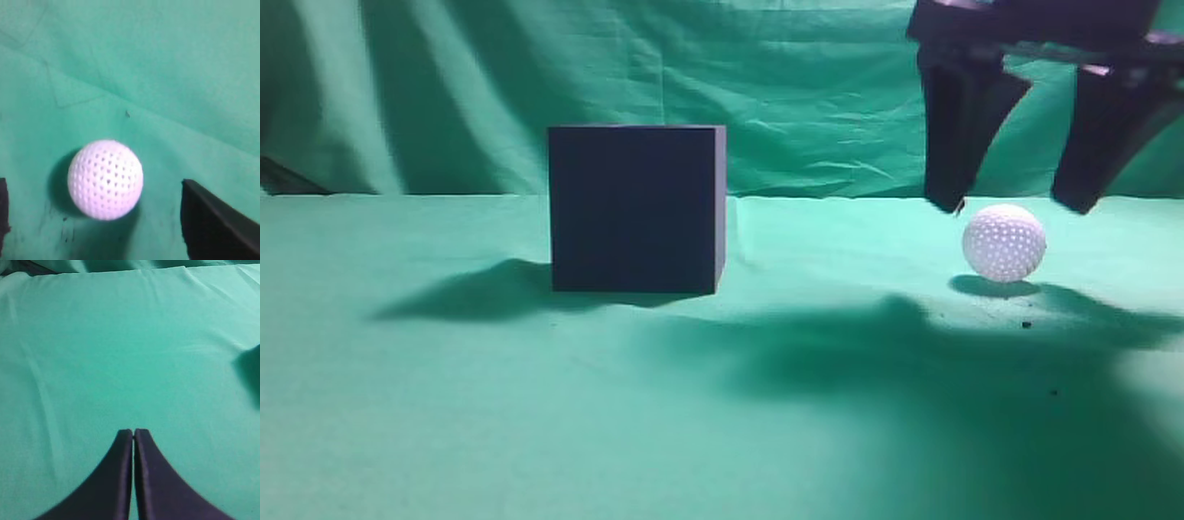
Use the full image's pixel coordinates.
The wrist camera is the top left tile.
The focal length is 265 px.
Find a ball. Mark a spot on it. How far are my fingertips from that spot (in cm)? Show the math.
Where the fingertips would meet: pixel (92, 175), depth ≈ 12.1 cm
Ball: pixel (106, 179), depth ≈ 13.7 cm
Ahead = object depth - fingertip depth = 13.7 - 12.1 = 1.6 cm
Right of the fingertips ≈ 0.7 cm
Down from the fingertips ≈ 0.5 cm
Straight-line distance = sqrt(ahead^2 + right^2 + down^2) = sqrt(1.6^2 + 0.7^2 + 0.5^2) = 1.8 cm
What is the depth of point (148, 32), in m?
0.173
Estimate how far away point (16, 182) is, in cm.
17.7
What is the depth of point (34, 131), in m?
0.177
